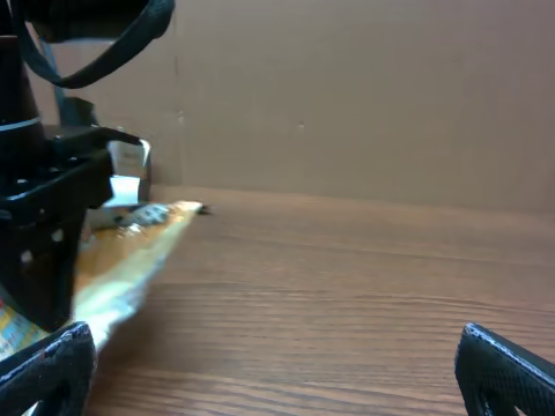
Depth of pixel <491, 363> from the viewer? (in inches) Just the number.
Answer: 3.2
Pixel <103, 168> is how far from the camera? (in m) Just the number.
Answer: 0.188
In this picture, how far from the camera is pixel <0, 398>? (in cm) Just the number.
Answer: 6.3
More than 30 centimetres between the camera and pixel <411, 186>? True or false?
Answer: True
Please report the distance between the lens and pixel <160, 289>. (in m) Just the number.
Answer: 0.394
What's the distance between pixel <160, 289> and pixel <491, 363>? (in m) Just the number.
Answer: 0.361
